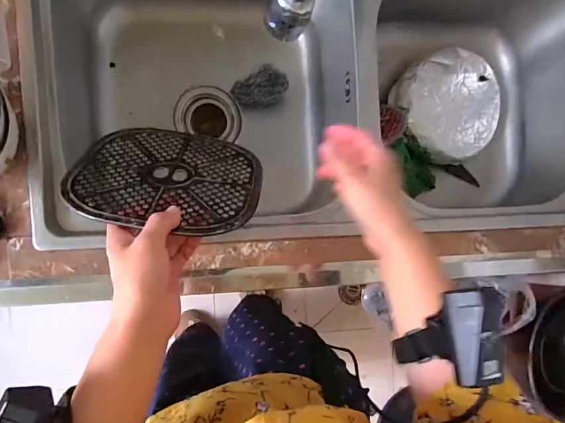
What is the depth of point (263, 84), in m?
0.611
